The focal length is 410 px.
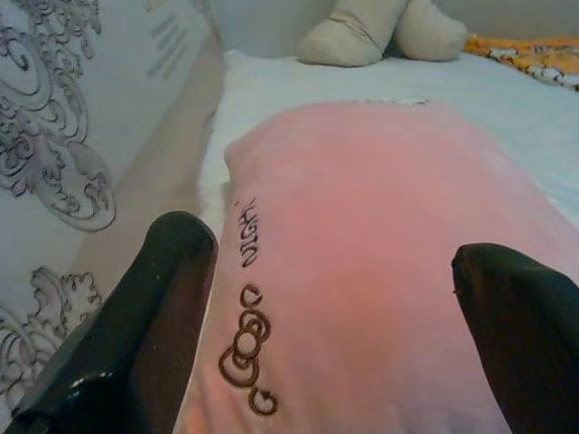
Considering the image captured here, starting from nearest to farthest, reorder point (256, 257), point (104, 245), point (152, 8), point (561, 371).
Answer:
point (561, 371) → point (256, 257) → point (104, 245) → point (152, 8)

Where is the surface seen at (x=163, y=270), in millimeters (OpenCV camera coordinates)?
(-22, 10, 75)

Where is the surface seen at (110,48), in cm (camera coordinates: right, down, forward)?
(-19.2, -18.2, 44.9)

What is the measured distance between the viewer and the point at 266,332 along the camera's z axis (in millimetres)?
188

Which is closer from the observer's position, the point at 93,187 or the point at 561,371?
the point at 561,371

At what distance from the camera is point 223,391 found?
17.9cm

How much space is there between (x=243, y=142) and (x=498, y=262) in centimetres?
30.4

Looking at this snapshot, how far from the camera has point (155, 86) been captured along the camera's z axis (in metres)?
0.581

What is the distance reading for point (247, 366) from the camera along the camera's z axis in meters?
0.182

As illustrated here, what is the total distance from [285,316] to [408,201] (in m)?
0.107

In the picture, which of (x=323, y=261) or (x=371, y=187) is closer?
(x=323, y=261)

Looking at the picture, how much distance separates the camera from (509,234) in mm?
227

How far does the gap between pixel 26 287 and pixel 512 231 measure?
27.1 cm

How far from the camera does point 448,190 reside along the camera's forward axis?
0.845ft

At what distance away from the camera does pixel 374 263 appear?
20.5 centimetres

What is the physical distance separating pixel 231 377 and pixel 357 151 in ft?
0.620

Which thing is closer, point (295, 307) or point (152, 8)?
point (295, 307)

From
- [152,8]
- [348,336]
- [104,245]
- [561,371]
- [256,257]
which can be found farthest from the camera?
[152,8]

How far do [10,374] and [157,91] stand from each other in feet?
1.530

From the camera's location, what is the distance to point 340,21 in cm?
116.3

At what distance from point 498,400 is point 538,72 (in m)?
1.207

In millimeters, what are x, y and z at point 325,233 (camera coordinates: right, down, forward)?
(20, 9, 230)

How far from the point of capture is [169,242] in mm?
85
